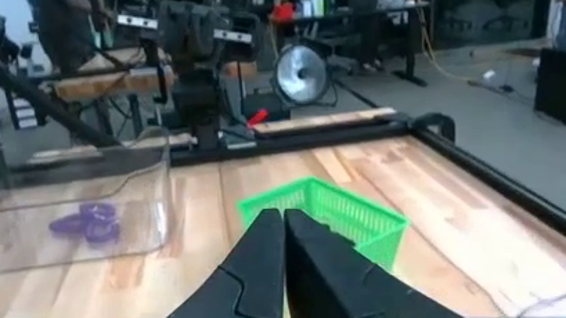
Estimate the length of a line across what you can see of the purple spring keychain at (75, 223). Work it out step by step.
True span: about 7.3 cm
Edge pixels: (50, 223), (118, 223)
Span in the image = 118 - 50 = 68 px
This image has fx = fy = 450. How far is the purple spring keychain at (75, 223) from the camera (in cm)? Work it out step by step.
Depth = focal length * true span / span in the image = 450 * 7.3 / 68 = 48.3 cm
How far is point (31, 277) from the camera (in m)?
0.51
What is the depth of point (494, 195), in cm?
57.4
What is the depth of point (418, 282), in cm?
43.0
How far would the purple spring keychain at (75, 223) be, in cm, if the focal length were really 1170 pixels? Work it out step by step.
Depth = focal length * true span / span in the image = 1170 * 7.3 / 68 = 125.6 cm
